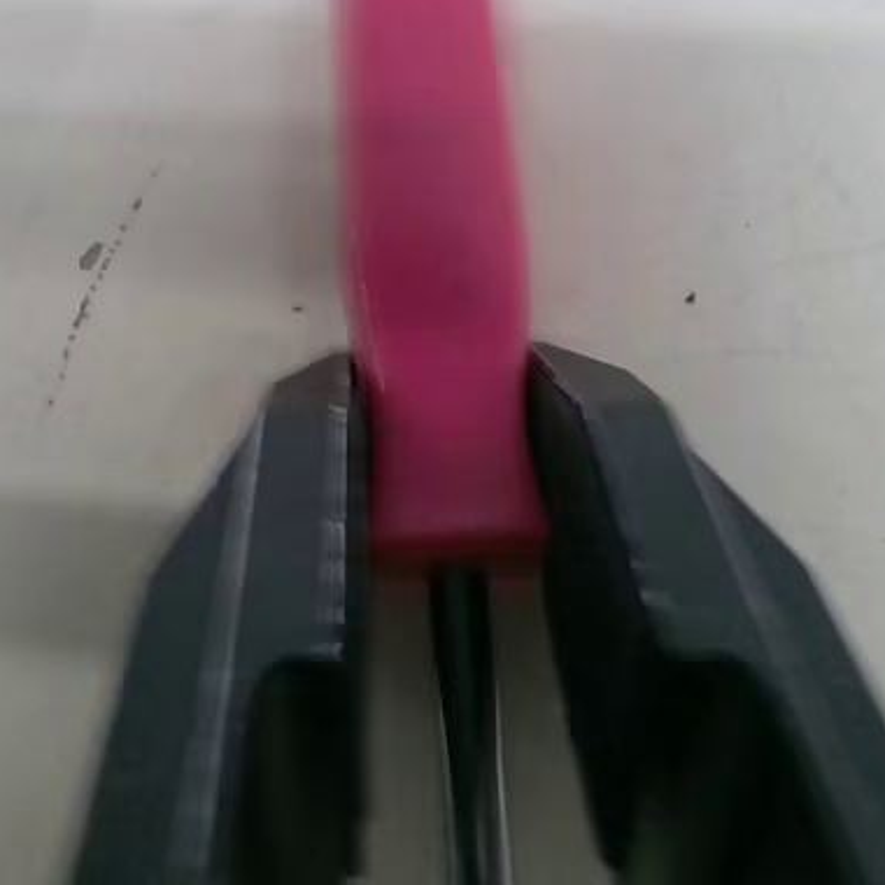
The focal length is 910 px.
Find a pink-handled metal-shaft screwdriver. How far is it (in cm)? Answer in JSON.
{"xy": [418, 117], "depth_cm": 10.5}
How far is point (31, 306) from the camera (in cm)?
10.8
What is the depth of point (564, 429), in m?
0.081
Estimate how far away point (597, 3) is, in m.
0.121
